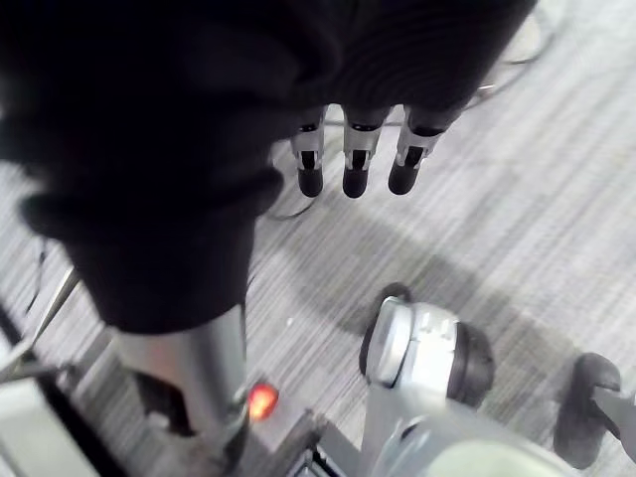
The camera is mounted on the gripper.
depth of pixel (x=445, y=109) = 152mm.
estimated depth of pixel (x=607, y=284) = 537mm.
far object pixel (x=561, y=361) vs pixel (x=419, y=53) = Pixel (x=561, y=361).
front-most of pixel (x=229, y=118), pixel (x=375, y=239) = Pixel (x=229, y=118).
